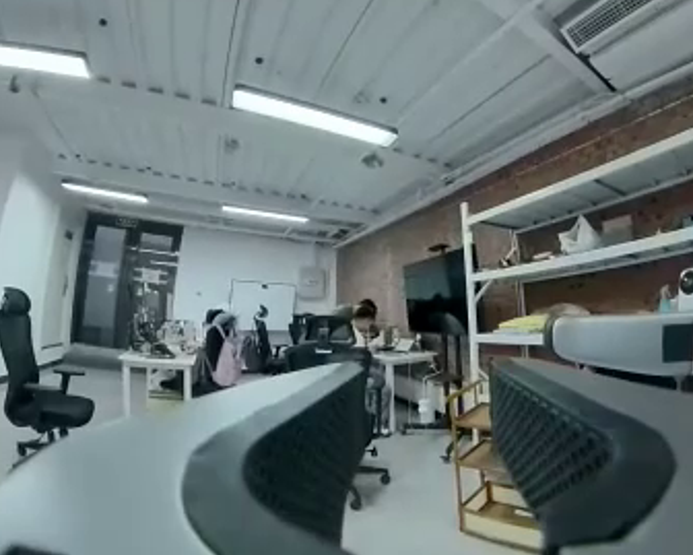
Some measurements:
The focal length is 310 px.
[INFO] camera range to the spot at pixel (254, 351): 4.14 metres.
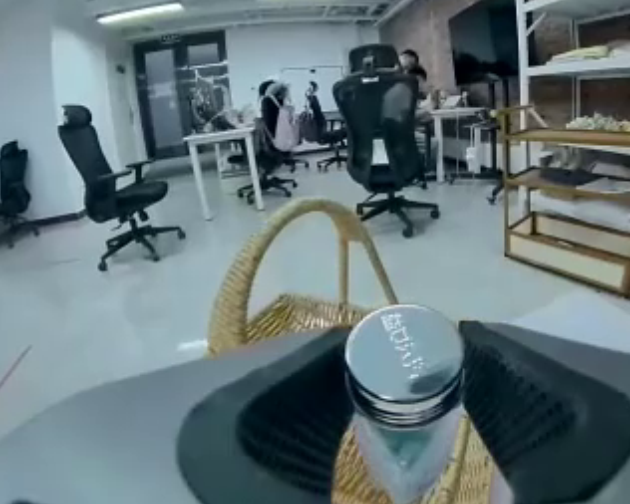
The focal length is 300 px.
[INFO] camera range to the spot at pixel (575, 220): 1.18 metres.
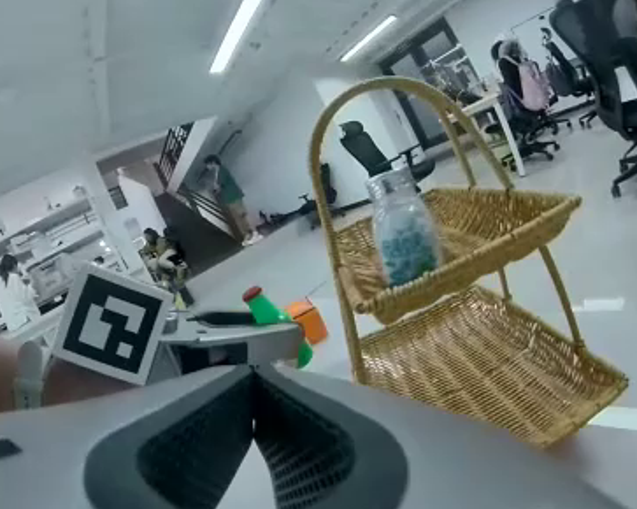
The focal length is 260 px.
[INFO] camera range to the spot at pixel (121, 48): 1.71 metres.
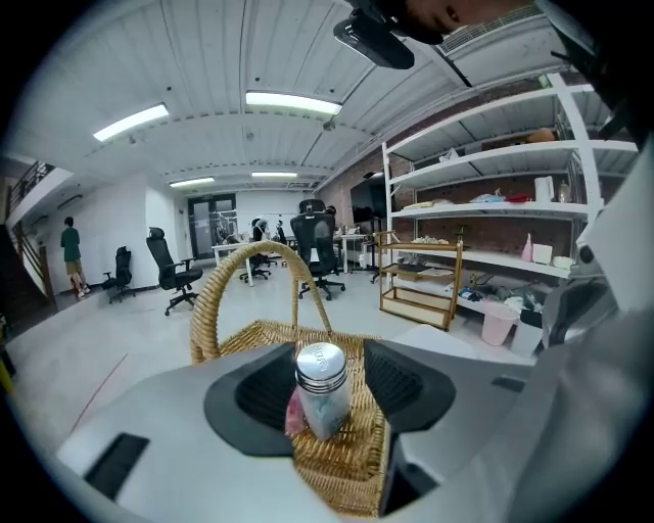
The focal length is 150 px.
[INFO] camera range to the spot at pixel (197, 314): 0.07 metres.
